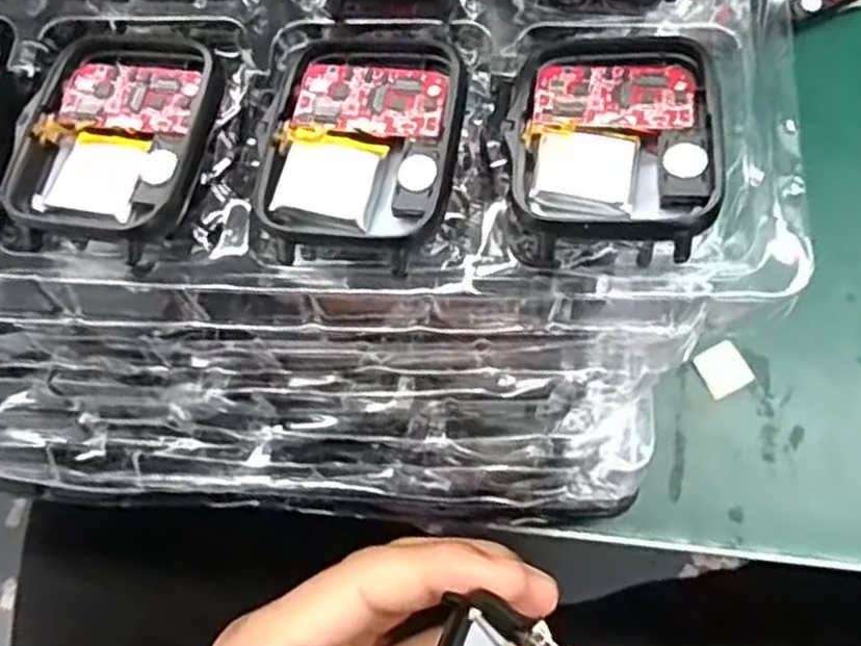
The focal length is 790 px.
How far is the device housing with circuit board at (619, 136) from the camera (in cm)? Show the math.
Endpoints: (486, 152), (722, 152)
Actual size ~ 4.4 cm
Apparent size = 722 - 486 = 236 px
Distance = focal length * actual size / apparent size = 790 * 4.4 / 236 = 14.7 cm
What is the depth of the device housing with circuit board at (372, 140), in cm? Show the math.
Endpoints: (398, 35), (399, 276)
Actual size ~ 4.7 cm
Apparent size = sqrt((399 - 398)**2 + (276 - 35)**2) = 241 px
Distance = focal length * actual size / apparent size = 790 * 4.7 / 241 = 15.4 cm
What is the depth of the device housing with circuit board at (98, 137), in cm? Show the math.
Endpoints: (15, 135), (208, 135)
Actual size ~ 3.9 cm
Apparent size = 208 - 15 = 193 px
Distance = focal length * actual size / apparent size = 790 * 3.9 / 193 = 16.0 cm
